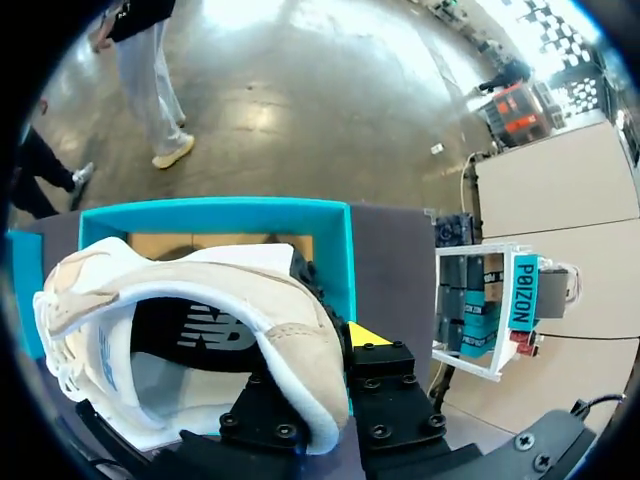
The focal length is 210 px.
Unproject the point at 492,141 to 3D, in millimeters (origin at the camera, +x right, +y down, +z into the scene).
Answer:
(2601, -1716, 2409)

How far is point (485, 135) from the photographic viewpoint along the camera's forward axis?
2.313 metres

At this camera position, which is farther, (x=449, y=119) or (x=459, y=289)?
(x=449, y=119)

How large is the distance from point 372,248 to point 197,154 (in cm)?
115.4

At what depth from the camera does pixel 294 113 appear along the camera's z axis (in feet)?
3.937

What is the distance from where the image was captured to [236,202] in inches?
7.83

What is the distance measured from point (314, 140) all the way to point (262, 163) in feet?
1.237

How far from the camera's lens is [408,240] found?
1.521 feet

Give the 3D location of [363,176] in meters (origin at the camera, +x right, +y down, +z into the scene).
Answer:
(0.197, -0.466, 1.350)

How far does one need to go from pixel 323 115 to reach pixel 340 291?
1414 millimetres

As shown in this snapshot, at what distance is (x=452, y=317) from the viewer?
121.2 cm

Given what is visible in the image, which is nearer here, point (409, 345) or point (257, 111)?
point (409, 345)

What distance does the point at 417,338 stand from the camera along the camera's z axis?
1.509 ft

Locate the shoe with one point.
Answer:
[191, 301]

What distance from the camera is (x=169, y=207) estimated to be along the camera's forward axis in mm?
173

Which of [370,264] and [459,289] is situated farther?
[459,289]

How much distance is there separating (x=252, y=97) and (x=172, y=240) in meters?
1.326

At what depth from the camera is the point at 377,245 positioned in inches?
16.97
